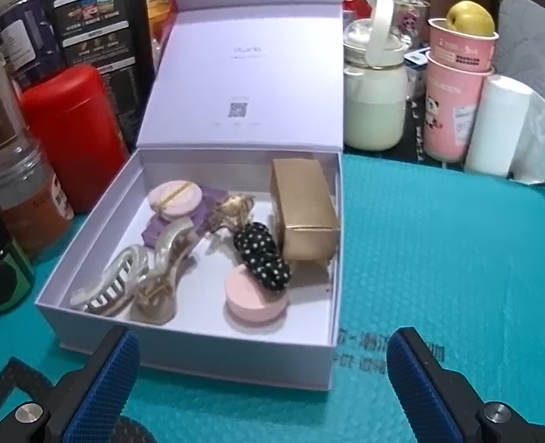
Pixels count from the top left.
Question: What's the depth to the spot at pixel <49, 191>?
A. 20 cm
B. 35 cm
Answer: B.

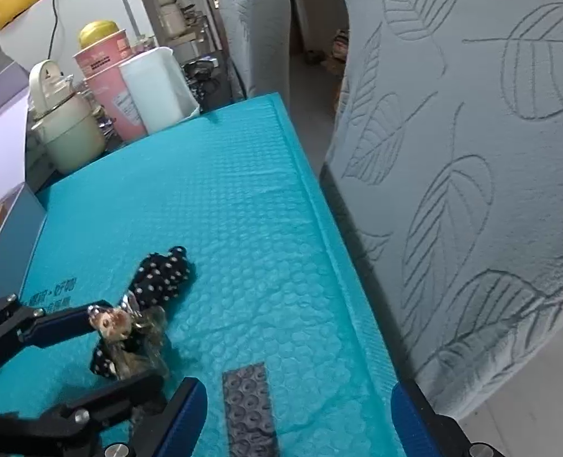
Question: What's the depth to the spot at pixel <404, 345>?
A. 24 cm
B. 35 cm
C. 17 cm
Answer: A.

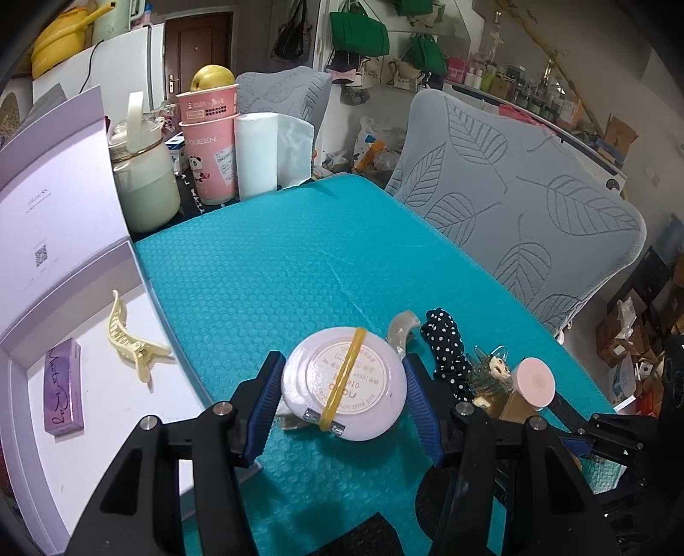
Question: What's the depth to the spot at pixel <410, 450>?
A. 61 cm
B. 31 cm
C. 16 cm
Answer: C.

